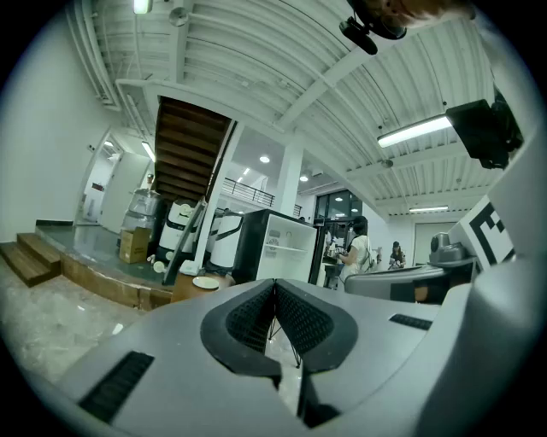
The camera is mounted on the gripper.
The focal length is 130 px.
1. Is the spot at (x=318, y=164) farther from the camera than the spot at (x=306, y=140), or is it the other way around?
The spot at (x=318, y=164)
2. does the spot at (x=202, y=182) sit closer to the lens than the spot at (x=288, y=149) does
No
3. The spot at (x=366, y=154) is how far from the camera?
2.67 meters
